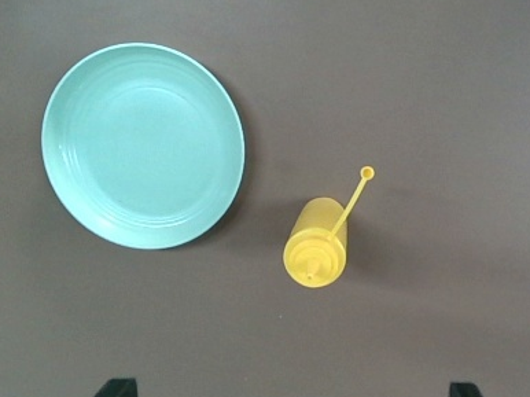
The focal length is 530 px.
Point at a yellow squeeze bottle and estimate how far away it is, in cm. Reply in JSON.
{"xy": [316, 252], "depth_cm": 39.8}
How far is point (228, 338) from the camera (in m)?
0.571
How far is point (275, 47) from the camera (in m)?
0.516
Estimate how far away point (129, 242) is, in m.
0.533
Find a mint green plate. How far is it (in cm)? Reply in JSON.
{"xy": [142, 128], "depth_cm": 52.8}
